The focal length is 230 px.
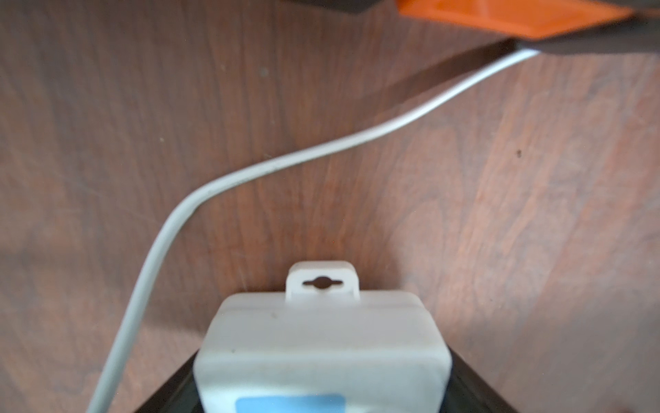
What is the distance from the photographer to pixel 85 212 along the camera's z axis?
0.070 meters

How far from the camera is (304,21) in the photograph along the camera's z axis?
0.195 ft

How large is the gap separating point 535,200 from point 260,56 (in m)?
0.114

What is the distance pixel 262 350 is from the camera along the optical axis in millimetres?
68

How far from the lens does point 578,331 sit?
13.6 cm

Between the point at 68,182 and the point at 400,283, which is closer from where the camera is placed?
the point at 68,182

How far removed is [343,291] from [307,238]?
2.3 cm

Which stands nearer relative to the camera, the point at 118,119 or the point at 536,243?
the point at 118,119

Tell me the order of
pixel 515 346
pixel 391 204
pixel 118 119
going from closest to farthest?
pixel 118 119
pixel 391 204
pixel 515 346

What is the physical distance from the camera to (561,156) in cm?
8.8

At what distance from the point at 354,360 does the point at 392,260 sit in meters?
0.039

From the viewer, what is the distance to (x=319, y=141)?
0.072m

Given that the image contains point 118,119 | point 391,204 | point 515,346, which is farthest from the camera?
point 515,346

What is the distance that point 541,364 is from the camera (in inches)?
5.69

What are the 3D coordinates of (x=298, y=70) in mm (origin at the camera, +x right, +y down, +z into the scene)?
(-8, -36, 64)

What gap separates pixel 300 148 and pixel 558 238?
4.81 inches

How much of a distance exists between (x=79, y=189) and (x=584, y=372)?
0.286 m

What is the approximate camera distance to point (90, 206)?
0.070 meters

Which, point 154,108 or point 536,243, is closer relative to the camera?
point 154,108

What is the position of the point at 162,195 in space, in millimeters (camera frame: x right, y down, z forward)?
(-51, -4, 72)

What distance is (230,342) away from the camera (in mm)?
69

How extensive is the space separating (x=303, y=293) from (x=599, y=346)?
0.199 meters

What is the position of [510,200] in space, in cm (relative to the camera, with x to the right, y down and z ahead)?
(7.4, -0.3, 9.3)
